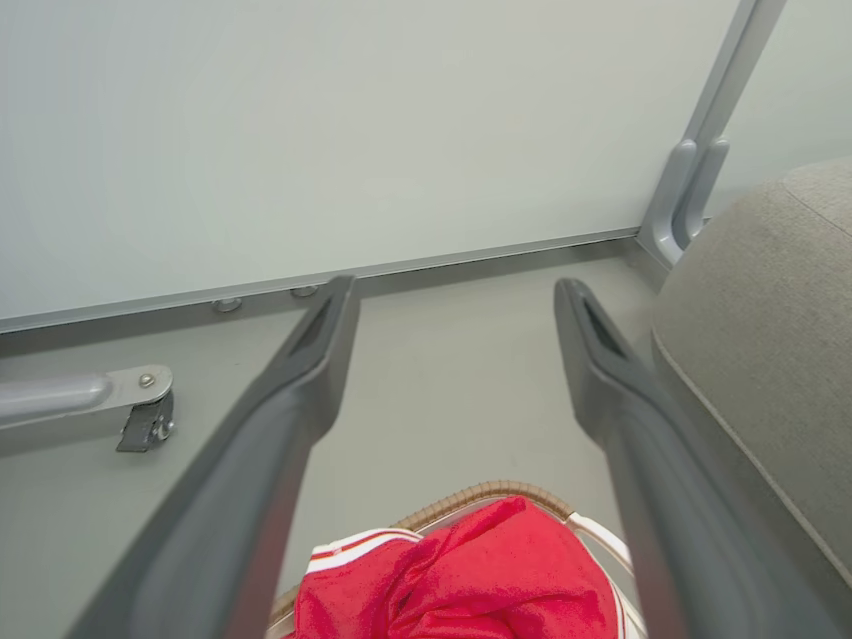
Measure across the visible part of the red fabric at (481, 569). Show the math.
Real size: about 17.7 cm
Endpoints: (325, 569), (600, 569)
Size in the image = 600 - 325 = 275 px
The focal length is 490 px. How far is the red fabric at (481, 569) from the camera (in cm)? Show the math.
Distance from the camera = focal length * real size / size in the image = 490 * 17.7 / 275 = 31.5 cm
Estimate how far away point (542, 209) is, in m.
0.710
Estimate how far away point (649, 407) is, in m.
0.076
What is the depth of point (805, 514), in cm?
41.1
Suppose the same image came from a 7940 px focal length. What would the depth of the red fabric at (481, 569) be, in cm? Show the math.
Distance from the camera = focal length * real size / size in the image = 7940 * 17.7 / 275 = 511.0 cm
